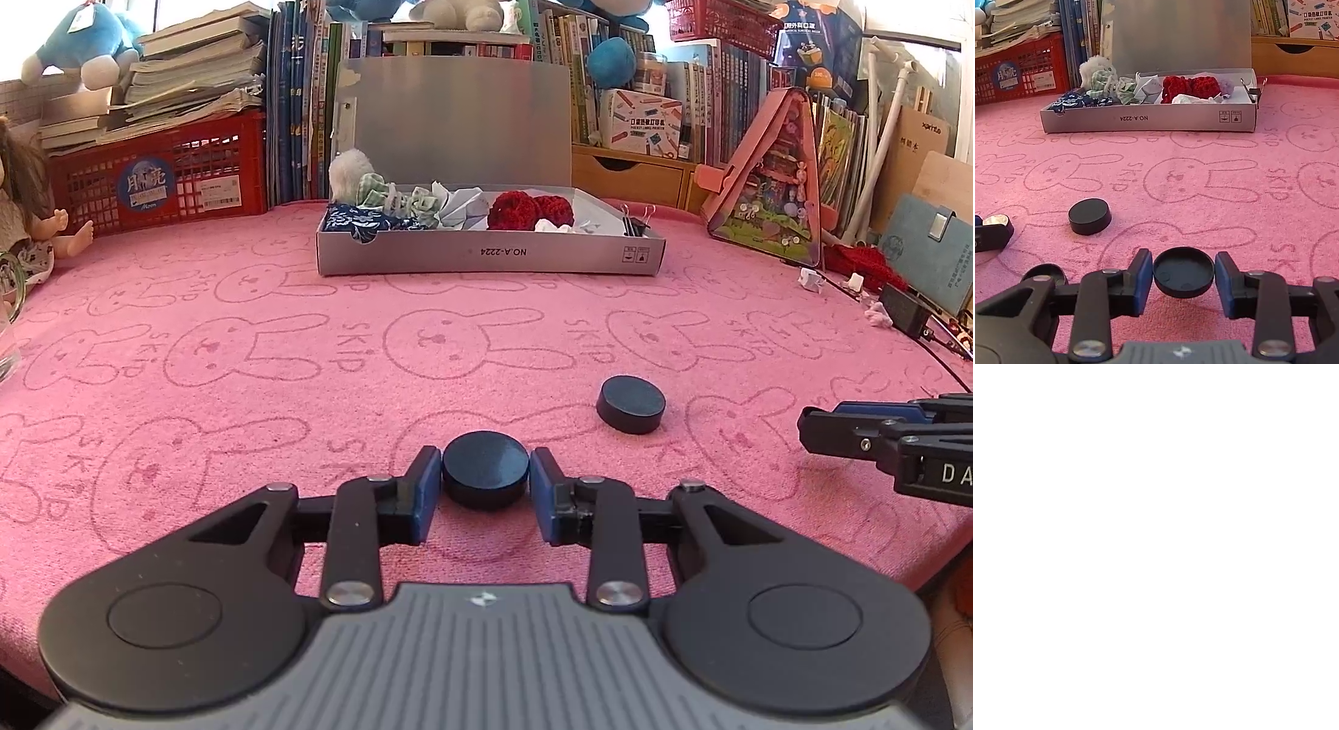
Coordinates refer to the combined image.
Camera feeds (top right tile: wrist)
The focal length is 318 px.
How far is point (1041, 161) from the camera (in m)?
0.349
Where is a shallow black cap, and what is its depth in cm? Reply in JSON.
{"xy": [1183, 271], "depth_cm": 15.1}
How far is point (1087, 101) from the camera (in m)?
0.438
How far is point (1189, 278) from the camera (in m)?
0.149
